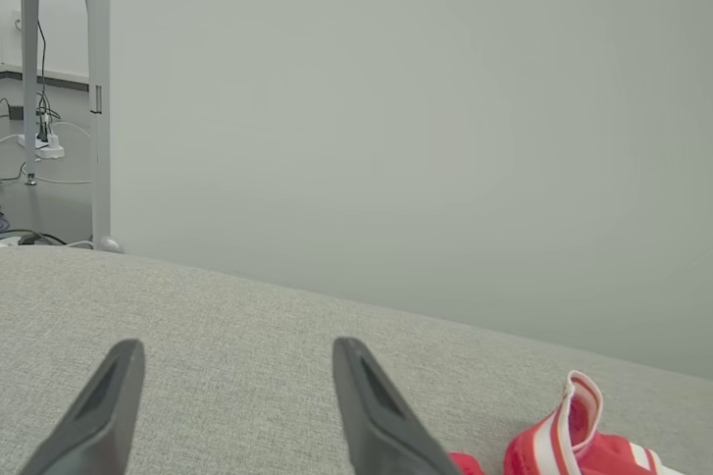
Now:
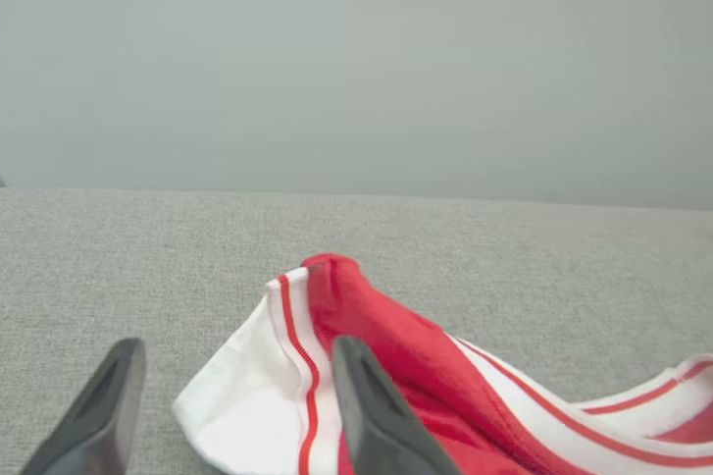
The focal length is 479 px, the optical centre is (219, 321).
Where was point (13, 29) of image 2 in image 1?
[169, 138]
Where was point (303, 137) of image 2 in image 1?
[389, 262]
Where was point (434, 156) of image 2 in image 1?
[506, 299]
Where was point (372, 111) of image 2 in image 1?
[454, 251]
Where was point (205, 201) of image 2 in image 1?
[308, 299]
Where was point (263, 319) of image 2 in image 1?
hidden
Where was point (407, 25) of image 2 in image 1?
[495, 188]
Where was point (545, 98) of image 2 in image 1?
[615, 267]
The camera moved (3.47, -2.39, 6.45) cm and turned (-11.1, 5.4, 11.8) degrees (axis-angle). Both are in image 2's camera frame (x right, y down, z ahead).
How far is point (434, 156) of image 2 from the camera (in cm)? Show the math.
In image 1: (506, 299)
Lens distortion: small
Without the rotation = (506, 299) rotated by (11.1, -5.4, -11.8) degrees = (438, 154)
Disparity in x = 438 - 434 = 4 px, too small to triangulate
Depth: about 55.1 cm
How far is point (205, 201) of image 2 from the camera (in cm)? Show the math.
In image 1: (308, 299)
Lens distortion: small
Without the rotation = (308, 299) rotated by (11.1, -5.4, -11.8) degrees = (248, 192)
Disparity in x = 248 - 205 = 43 px
Pixels from centre = 248 - 219 = 29 px
Depth = (focal length * move right - pixels from centre * move ahead) / disparity = (479 * 3.47 - 29 * 6.45) / 43 = (1662.13 - 187.05) / 43 = 1475.08 / 43 = 34.3 cm
